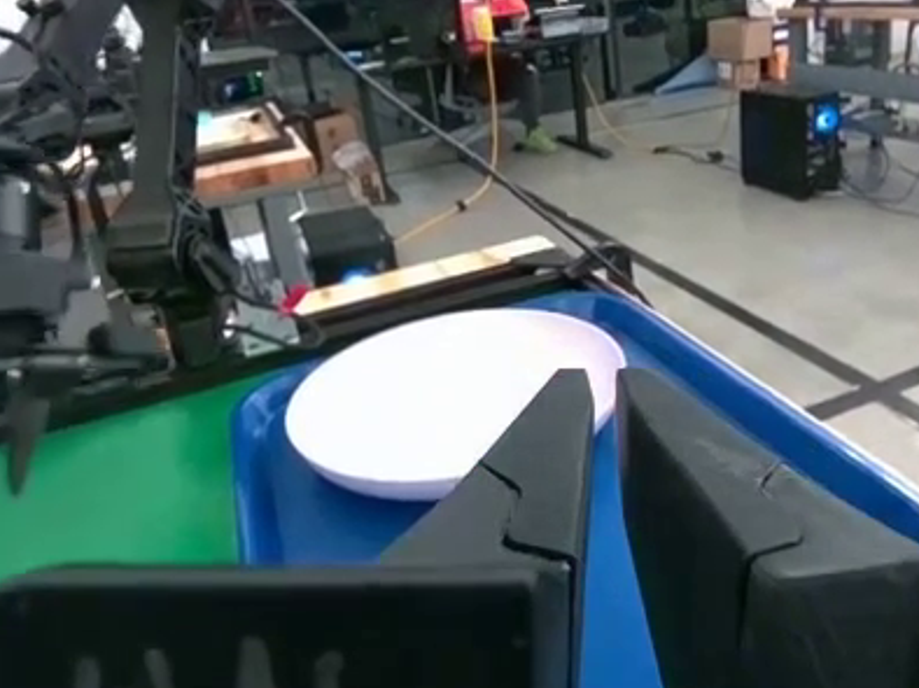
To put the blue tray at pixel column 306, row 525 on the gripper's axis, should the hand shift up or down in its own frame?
down
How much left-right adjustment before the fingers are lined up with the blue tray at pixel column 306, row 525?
left by 16.3cm
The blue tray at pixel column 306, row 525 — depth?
48.0cm
